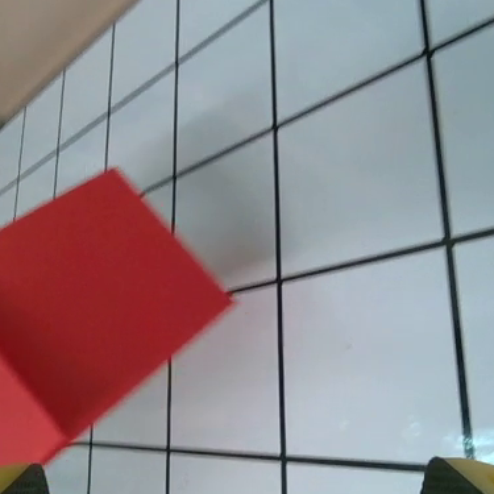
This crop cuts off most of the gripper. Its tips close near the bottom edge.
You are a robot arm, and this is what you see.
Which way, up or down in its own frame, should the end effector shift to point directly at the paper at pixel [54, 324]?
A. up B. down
B.
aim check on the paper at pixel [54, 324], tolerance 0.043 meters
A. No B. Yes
A.
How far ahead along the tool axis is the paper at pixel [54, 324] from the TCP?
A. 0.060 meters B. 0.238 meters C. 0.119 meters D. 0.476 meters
C.
